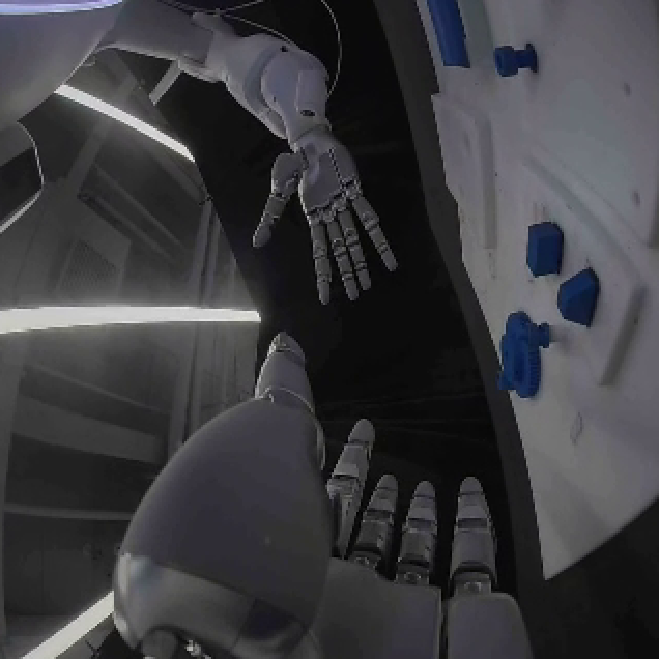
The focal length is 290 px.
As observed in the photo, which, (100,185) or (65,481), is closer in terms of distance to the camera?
(65,481)

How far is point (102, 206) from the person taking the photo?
1872 mm

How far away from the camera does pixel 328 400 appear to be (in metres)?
1.548

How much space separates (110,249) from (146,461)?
149.6 centimetres

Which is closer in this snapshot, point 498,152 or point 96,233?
point 498,152

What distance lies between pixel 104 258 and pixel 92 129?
37.32 inches

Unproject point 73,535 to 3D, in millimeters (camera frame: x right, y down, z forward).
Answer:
(-1814, 1112, 1206)

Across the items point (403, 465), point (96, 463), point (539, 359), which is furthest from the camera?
point (96, 463)

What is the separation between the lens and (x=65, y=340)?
4.895 feet

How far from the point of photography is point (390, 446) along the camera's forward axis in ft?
3.674

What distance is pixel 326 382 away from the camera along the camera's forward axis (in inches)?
60.78

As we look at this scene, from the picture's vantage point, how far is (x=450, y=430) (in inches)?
41.78

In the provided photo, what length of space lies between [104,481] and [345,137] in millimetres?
2313

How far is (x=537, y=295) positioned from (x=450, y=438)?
39.27 inches

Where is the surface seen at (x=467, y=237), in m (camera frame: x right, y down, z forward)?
(0.182, -0.102, 0.351)

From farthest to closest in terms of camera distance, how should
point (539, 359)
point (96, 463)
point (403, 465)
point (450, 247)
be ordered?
point (96, 463) > point (403, 465) > point (450, 247) > point (539, 359)

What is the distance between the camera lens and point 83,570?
1179mm

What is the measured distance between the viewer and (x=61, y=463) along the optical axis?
1.240m

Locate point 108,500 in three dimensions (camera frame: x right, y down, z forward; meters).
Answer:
(-1.634, 0.968, 1.483)

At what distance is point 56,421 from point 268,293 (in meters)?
1.632

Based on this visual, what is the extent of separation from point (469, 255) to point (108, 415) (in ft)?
7.808

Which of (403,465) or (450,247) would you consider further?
(403,465)

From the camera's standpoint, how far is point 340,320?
1.489 m
